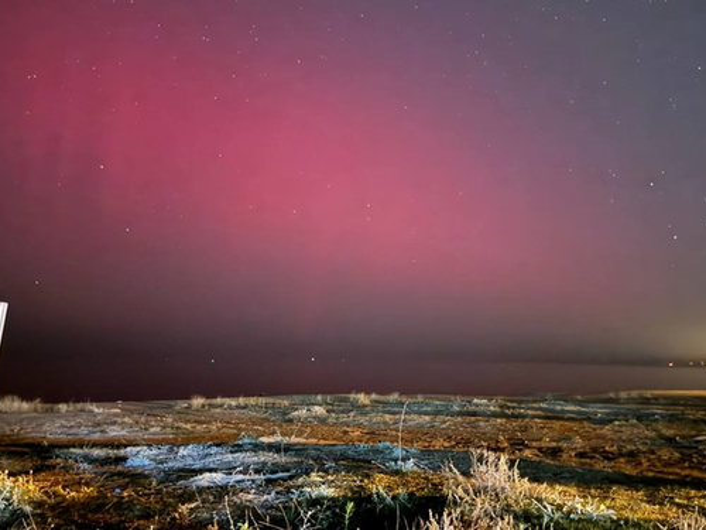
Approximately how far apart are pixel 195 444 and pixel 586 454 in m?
6.45

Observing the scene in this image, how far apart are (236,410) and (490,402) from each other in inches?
324

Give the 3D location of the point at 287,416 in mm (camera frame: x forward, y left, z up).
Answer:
(15036, 1701, -3921)

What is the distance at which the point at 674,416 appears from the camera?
14.8 metres

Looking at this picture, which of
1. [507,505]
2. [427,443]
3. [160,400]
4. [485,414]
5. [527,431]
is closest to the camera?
[507,505]

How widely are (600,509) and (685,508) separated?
145cm

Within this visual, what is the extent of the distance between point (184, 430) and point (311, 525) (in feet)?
23.8

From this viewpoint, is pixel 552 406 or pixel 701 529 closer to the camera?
pixel 701 529

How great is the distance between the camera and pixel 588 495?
21.7ft

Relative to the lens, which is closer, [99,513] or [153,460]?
[99,513]

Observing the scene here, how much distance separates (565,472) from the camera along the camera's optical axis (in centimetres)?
818

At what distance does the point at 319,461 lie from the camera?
317 inches

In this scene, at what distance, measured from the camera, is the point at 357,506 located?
5.70 metres

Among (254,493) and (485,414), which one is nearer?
(254,493)

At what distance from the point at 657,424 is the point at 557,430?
2.68 meters

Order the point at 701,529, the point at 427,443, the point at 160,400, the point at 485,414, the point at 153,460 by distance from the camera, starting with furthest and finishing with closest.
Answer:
the point at 160,400 > the point at 485,414 > the point at 427,443 > the point at 153,460 > the point at 701,529

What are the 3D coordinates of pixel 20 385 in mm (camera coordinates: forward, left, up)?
(46331, 26591, -9627)

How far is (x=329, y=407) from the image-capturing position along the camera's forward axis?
17.4m

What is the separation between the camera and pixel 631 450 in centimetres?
1024

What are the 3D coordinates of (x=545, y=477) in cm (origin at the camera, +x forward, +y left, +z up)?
(784, -260, -286)

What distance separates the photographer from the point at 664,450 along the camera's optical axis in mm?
10260

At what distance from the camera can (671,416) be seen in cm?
1479

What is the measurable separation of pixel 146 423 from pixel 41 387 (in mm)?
36171
